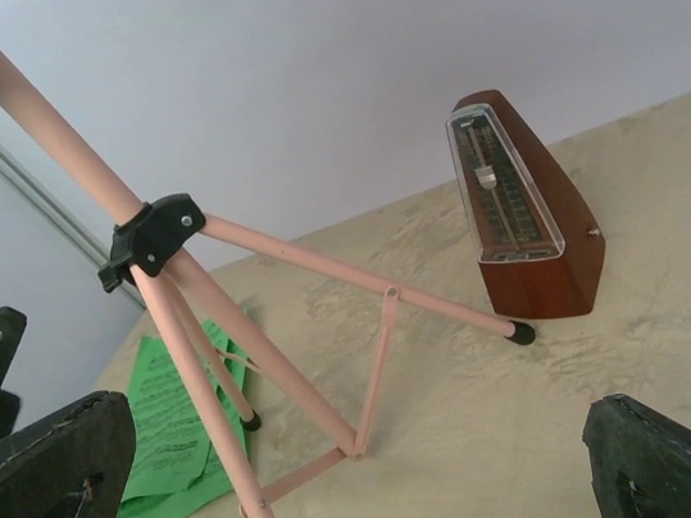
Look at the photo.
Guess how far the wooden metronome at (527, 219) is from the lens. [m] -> Approx. 0.412 m.
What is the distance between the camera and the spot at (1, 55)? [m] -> Approx. 0.247 m.
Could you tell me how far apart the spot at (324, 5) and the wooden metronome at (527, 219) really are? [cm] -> Approx. 38.3 cm.
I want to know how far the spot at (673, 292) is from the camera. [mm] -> Approx. 399 mm.
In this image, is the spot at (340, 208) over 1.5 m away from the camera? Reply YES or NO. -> NO.
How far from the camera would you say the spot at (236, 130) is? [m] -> Approx. 0.753 m.
